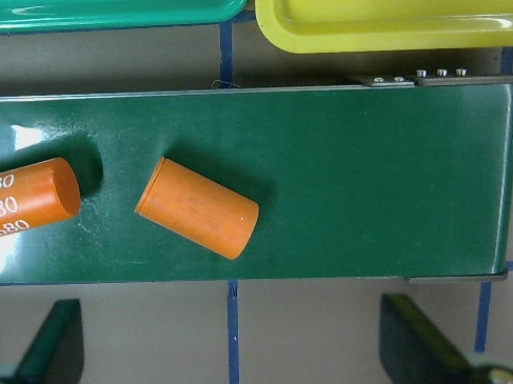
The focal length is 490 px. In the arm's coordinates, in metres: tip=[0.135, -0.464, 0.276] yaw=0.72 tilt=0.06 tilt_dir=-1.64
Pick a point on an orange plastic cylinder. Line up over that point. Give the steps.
Orange plastic cylinder: pixel (28, 197)
Going straight down, the gripper lands at: (219, 164)
Offset right in the image ≈ -0.136 m
Offset up in the image ≈ -0.015 m
Image right, in the arm's axes = (cos(yaw), sin(yaw)) = (cos(0.72), sin(0.72)) = (0.752, 0.659)
Image up, in the arm's axes = (-sin(yaw), cos(yaw)) = (-0.659, 0.752)
Move = offset right × image right + offset up × image up = -0.136 × (0.752, 0.659) + (-0.015) × (-0.659, 0.752) = (-0.092, -0.101) m
Goal = tip + move = (0.135, -0.464) + (-0.092, -0.101) = (0.043, -0.565) m
Distance to move = √((-0.092)² + (-0.101)²) = 0.137 m
Already lined up (within 0.02 m)? 0.137 ≥ 0.02, so no
